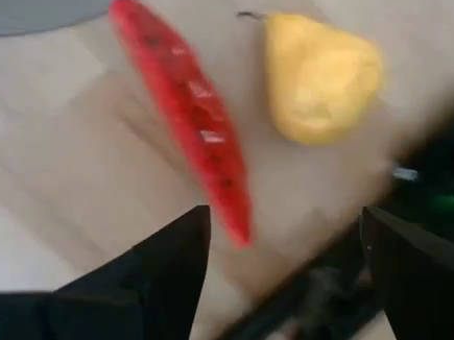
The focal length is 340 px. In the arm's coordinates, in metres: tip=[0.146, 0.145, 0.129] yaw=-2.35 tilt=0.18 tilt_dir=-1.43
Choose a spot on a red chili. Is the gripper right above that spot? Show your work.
Red chili: pixel (207, 132)
Where the gripper would land: (250, 142)
Gap right in the image ≈ -0.029 m
Gap up in the image ≈ 0.015 m
Image right, in the arm's axes = (cos(yaw), sin(yaw)) = (cos(-2.35), sin(-2.35)) = (-0.703, -0.711)
Image up, in the arm's axes = (-sin(yaw), cos(yaw)) = (0.711, -0.703)
Move = gap right · image right + gap up · image up = -0.029 · (-0.703, -0.711) + 0.015 · (0.711, -0.703) = (0.031, 0.010) m
Goal = tip + move = (0.146, 0.145) + (0.031, 0.010) = (0.177, 0.155) m
Distance to move = √(0.031² + 0.010²) = 0.033 m
Lined up (within 0.02 m)? 0.033 ≥ 0.02, so no
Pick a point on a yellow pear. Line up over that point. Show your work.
Yellow pear: pixel (323, 61)
Where the gripper would land: (250, 142)
Gap right in the image ≈ 0.036 m
Gap up in the image ≈ 0.055 m
Image right, in the arm's axes = (cos(yaw), sin(yaw)) = (cos(-2.35), sin(-2.35)) = (-0.703, -0.711)
Image up, in the arm's axes = (-sin(yaw), cos(yaw)) = (0.711, -0.703)
Move = gap right · image right + gap up · image up = 0.036 · (-0.703, -0.711) + 0.055 · (0.711, -0.703) = (0.014, -0.064) m
Goal = tip + move = (0.146, 0.145) + (0.014, -0.064) = (0.160, 0.081) m
Distance to move = √(0.014² + (-0.064)²) = 0.066 m
Lined up before moving (within 0.02 m)? 0.066 ≥ 0.02, so no
